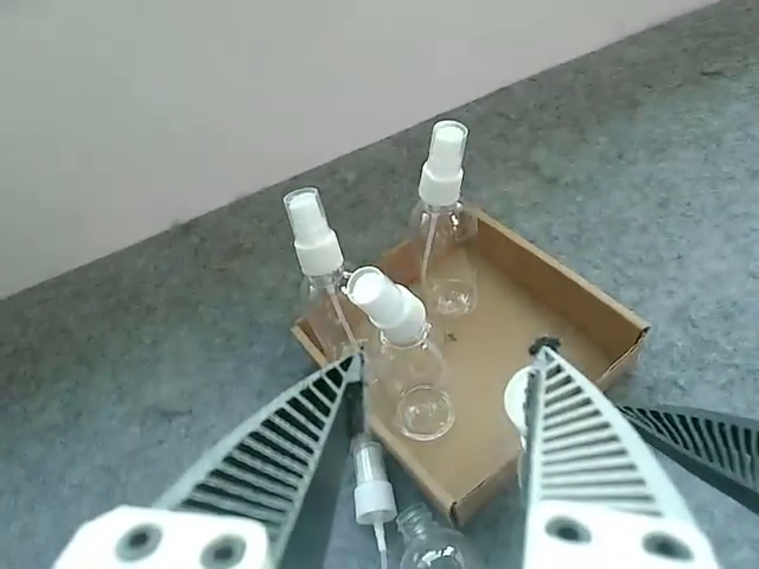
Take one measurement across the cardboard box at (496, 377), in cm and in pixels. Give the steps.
Actual span ≈ 15.4 cm
Opposite edges: (422, 488), (568, 270)
Apparent span = √((568 − 422)² + (488 − 270)²) = 262 px
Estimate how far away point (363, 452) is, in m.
0.31
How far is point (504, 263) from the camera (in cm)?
37.1
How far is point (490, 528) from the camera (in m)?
0.29
